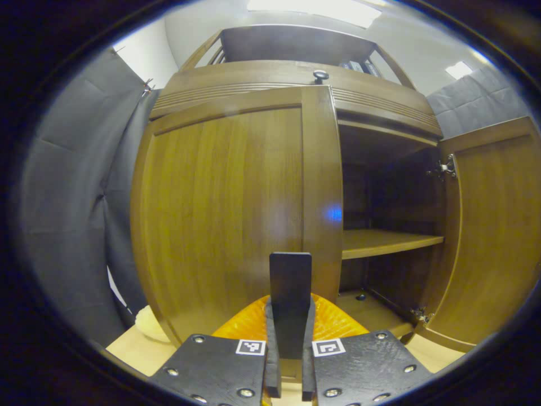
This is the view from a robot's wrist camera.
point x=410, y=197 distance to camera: 37.4 centimetres
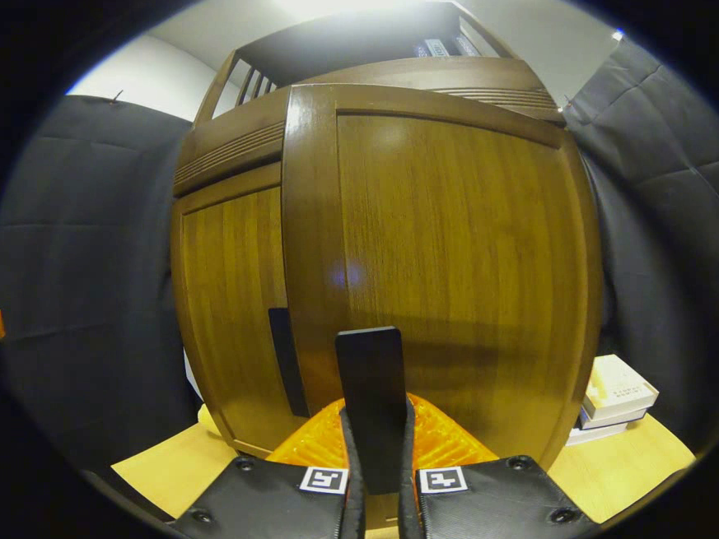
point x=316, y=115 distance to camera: 16.0 centimetres
